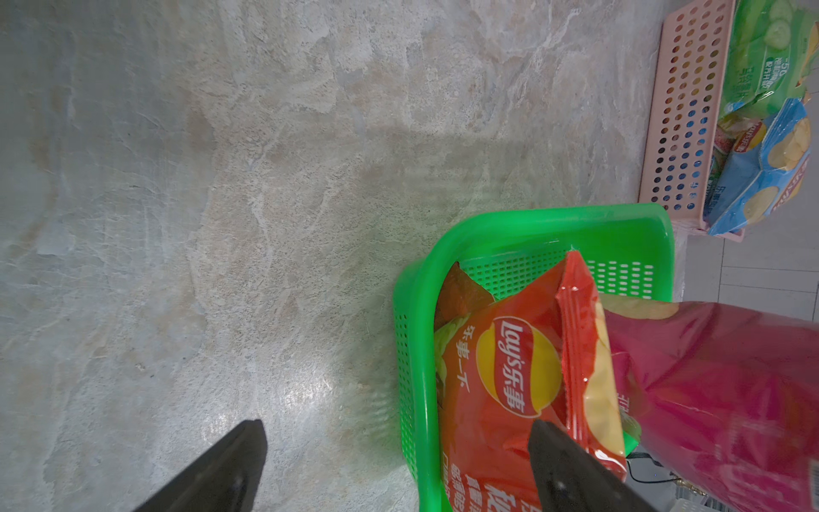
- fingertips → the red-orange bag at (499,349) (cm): 7
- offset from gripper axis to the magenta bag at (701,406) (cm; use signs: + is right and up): (17, -5)
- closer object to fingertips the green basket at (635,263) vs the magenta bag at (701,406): magenta bag
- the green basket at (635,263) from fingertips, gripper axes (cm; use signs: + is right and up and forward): (30, -7, 26)
